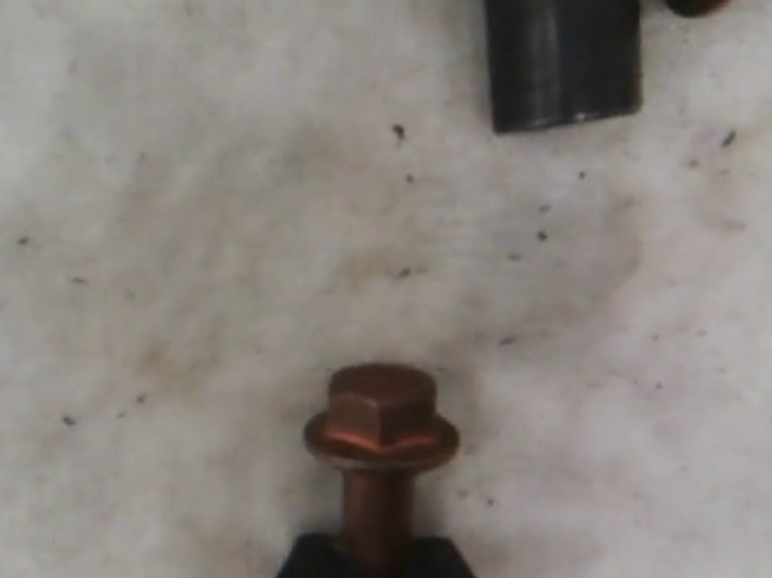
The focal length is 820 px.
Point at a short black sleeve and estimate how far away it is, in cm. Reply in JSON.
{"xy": [565, 65], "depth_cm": 9.0}
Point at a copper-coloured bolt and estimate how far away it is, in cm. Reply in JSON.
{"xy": [381, 416], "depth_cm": 10.0}
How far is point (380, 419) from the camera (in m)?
0.10
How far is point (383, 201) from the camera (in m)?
0.11
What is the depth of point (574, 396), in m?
0.12
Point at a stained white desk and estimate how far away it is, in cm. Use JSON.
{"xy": [62, 297], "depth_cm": 10.4}
